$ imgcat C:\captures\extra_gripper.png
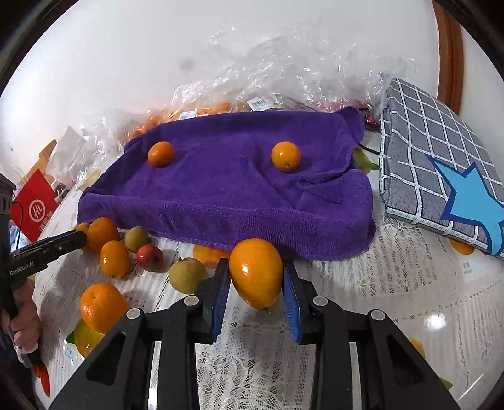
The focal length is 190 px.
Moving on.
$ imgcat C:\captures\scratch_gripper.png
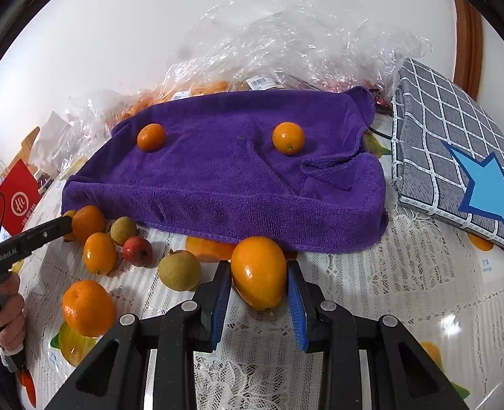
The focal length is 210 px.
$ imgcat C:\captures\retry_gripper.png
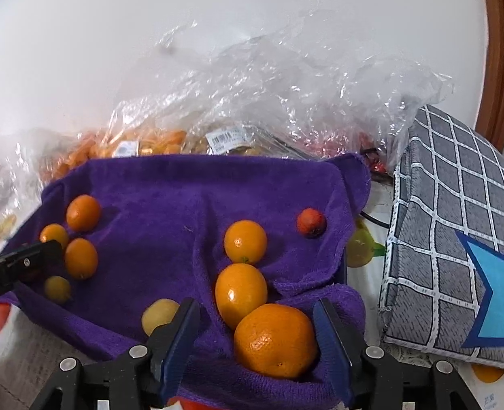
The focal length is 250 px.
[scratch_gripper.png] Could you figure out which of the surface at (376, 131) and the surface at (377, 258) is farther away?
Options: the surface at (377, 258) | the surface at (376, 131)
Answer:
the surface at (376, 131)
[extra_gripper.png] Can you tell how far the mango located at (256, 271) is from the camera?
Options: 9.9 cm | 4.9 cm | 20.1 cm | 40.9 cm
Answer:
9.9 cm
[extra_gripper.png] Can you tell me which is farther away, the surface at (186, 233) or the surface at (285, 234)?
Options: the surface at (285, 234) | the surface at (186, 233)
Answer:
the surface at (186, 233)
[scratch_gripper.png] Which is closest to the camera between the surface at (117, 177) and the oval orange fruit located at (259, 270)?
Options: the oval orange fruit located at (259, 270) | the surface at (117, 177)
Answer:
the oval orange fruit located at (259, 270)
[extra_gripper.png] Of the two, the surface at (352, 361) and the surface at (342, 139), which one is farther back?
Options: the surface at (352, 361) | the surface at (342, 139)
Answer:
the surface at (342, 139)
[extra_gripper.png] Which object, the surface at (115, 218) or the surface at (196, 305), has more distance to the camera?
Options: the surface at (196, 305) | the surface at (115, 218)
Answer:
the surface at (115, 218)
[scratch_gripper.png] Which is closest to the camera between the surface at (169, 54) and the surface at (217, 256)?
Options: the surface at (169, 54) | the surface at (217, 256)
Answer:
the surface at (217, 256)
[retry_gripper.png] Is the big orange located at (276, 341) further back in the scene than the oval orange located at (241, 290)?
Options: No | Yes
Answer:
No
